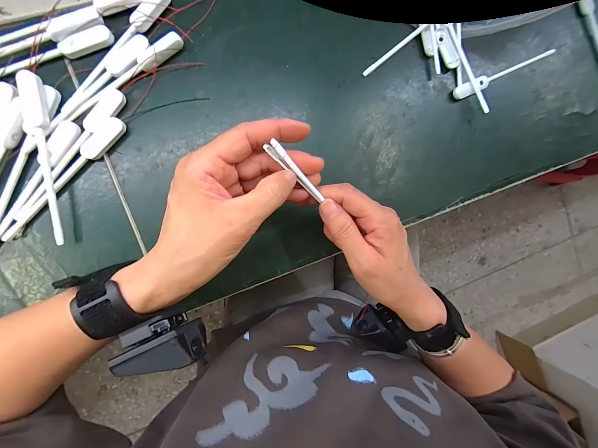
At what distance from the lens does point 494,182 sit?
0.32 meters

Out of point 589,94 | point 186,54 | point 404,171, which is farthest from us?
point 589,94

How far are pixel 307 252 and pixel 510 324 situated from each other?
1329mm

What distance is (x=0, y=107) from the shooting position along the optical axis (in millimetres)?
231

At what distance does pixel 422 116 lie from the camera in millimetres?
300

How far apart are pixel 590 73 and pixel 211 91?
451 millimetres

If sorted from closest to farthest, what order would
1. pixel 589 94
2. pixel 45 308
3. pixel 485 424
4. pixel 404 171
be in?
pixel 45 308 → pixel 485 424 → pixel 404 171 → pixel 589 94

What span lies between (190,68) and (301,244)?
206 mm

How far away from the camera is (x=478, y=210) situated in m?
1.14

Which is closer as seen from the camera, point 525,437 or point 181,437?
point 181,437

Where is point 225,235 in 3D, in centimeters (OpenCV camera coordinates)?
(-4.5, 0.7, 16.7)

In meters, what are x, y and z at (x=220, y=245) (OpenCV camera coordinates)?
(-0.049, 0.014, 0.168)

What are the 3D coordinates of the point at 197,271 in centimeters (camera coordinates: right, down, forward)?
(-6.4, 3.0, 17.1)

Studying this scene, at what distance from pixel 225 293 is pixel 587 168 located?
1441 mm

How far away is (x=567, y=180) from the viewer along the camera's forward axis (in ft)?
3.54

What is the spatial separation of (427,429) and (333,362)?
8.9 cm

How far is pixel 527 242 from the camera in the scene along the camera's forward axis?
1.16 metres

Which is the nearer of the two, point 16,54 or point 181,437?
point 181,437

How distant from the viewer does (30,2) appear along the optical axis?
0.24m

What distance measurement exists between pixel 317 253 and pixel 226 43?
23.0 cm

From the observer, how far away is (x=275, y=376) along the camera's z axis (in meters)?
0.25

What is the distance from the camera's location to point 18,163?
0.24 m
